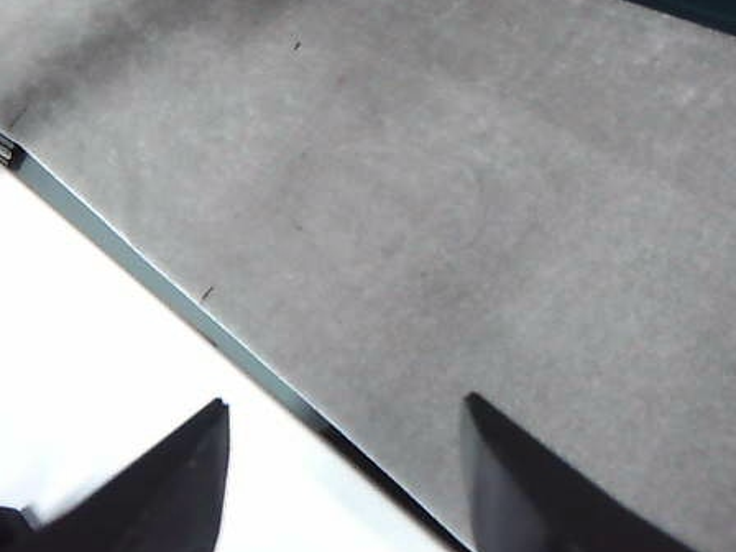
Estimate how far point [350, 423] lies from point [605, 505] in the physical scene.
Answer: 254 mm
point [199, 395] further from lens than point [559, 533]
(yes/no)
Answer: Yes
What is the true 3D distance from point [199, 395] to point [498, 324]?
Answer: 151 mm
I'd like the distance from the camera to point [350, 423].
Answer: 336 mm
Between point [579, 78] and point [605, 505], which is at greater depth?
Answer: Point [579, 78]
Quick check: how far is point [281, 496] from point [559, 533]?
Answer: 271 mm
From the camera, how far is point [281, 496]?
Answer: 337 mm
